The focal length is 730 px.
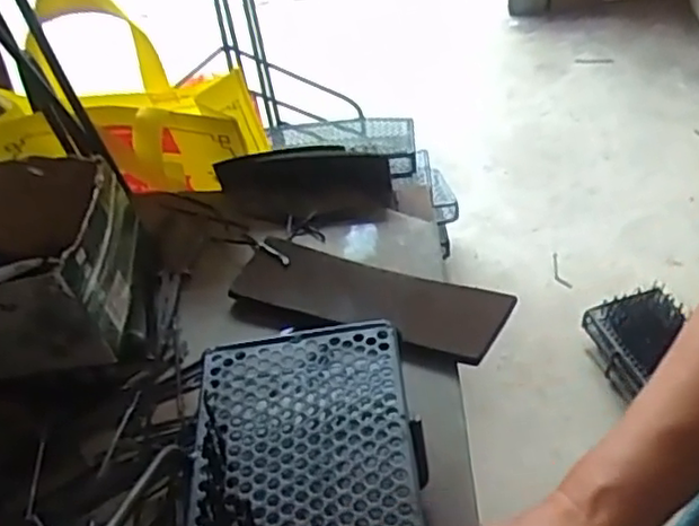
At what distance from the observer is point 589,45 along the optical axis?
204.6 centimetres

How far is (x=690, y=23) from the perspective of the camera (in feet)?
6.968

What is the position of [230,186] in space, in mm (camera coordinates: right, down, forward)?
(-130, -83, 805)

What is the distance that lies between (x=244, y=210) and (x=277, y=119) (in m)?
0.573

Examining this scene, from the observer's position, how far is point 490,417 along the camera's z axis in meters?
1.114

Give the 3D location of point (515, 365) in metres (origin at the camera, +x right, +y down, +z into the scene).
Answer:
(0.291, 0.178, 1.257)

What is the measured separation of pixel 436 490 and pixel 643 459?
23.0 cm

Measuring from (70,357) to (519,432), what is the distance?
715 mm

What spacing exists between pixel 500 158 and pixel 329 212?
3.262 ft

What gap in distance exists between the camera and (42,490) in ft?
1.844

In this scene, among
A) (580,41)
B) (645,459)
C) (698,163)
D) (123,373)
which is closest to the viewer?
(645,459)

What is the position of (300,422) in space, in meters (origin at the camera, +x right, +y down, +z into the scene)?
(-0.033, 0.107, 0.486)

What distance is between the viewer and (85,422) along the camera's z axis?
2.017 ft

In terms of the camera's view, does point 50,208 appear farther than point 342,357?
Yes

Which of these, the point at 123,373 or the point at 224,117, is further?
the point at 224,117

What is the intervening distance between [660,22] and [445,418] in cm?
195.9

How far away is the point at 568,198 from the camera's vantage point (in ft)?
5.032

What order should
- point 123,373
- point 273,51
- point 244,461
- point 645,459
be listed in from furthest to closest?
point 273,51 → point 123,373 → point 244,461 → point 645,459

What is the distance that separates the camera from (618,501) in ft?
0.999

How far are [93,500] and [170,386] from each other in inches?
4.57

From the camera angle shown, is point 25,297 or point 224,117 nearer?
point 25,297

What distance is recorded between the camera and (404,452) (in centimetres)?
45.6

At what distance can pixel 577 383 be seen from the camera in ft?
3.893
